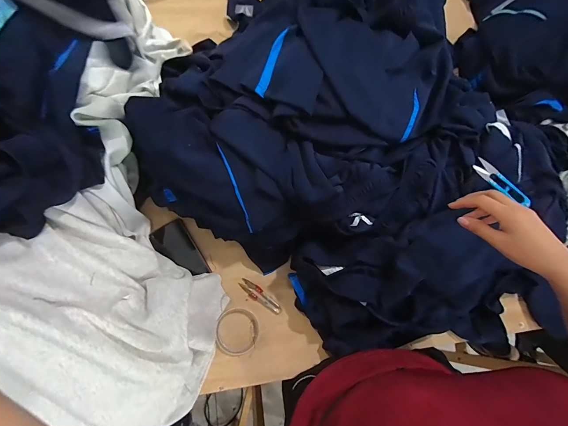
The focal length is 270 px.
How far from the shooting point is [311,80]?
0.456 m

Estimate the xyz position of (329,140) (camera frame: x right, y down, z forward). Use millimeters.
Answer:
(76, -122, 457)

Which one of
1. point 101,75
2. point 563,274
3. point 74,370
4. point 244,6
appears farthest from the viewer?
point 244,6

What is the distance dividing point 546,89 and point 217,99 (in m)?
0.699

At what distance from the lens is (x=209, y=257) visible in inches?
23.12

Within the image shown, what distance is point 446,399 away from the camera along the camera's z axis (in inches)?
8.25

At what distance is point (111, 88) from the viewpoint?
20.12 inches

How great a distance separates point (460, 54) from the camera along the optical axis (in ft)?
2.291

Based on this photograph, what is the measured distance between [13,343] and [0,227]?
0.167 m

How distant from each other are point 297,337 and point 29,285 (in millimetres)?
460

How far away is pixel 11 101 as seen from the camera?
1.411ft

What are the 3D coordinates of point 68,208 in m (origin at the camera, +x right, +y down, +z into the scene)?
(-0.364, -0.007, 0.458)

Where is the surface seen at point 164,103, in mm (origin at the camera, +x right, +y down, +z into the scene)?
(-211, -193, 479)

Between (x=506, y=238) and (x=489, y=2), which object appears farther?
(x=489, y=2)

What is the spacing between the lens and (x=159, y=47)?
644mm

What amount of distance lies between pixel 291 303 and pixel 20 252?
0.467m

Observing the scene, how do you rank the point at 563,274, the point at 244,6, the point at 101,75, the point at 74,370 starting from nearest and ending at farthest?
the point at 563,274 → the point at 74,370 → the point at 101,75 → the point at 244,6

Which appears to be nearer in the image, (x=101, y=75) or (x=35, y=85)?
(x=35, y=85)

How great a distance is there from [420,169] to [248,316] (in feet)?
1.438

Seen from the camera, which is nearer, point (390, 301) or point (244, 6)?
point (390, 301)

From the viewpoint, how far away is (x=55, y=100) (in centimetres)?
46.7

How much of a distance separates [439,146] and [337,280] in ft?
1.084

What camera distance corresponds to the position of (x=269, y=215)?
0.467 m
